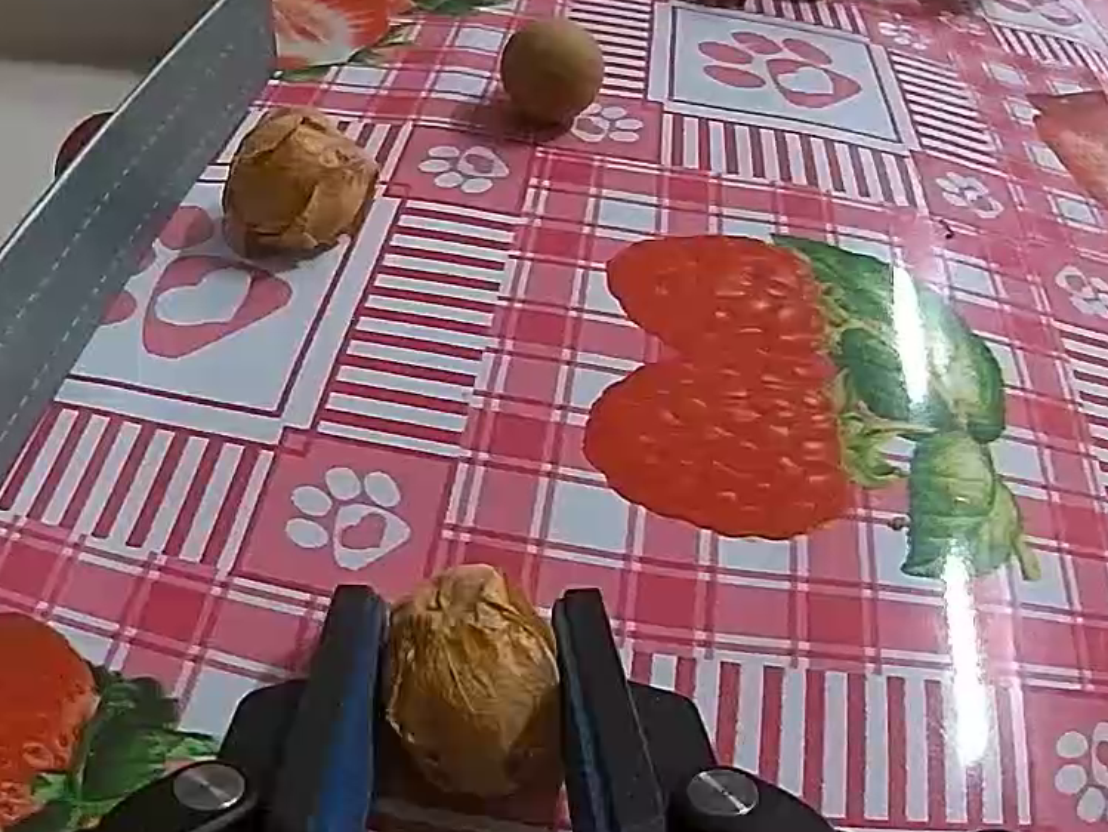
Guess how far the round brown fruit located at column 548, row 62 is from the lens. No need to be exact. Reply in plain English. Somewhere near 20 cm.
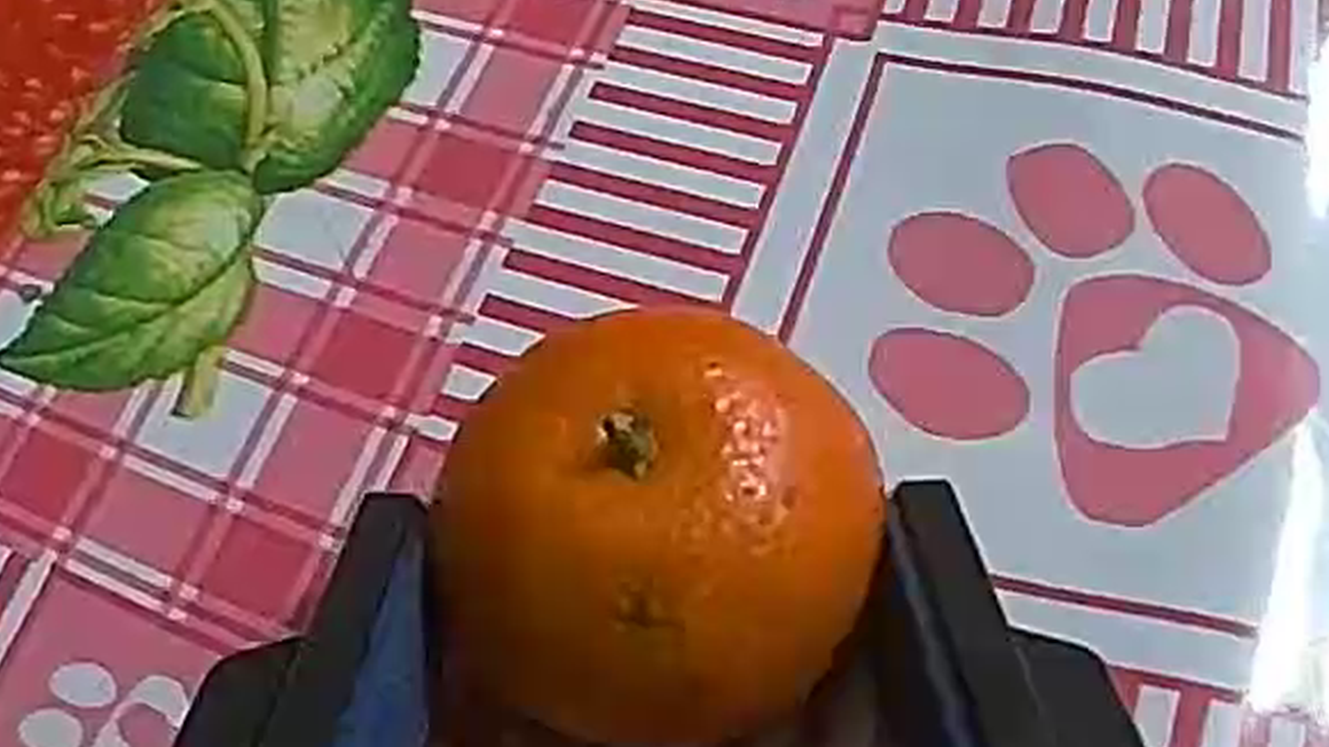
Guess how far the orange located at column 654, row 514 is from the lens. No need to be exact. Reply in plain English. Somewhere near 10 cm.
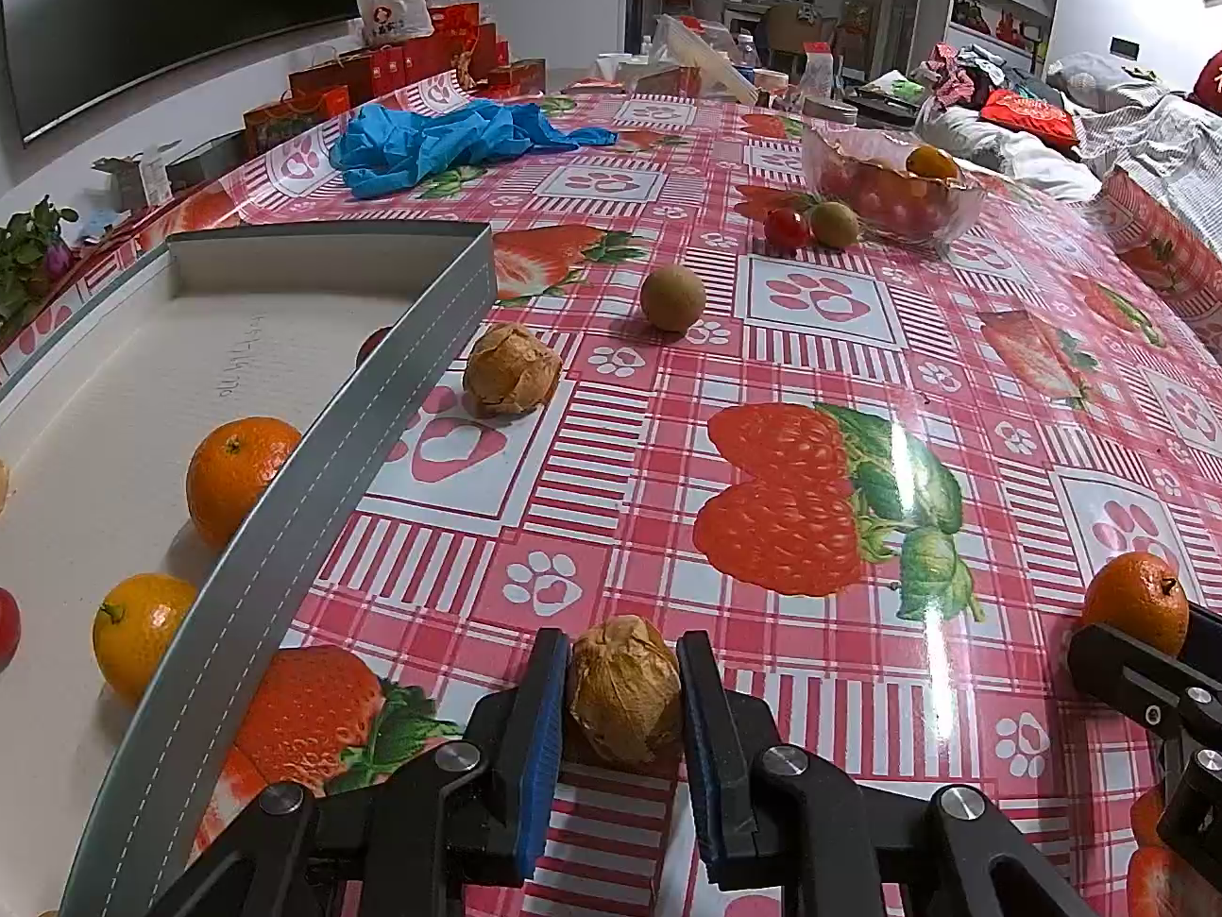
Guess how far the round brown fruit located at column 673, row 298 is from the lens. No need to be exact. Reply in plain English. Somewhere near 20 cm.
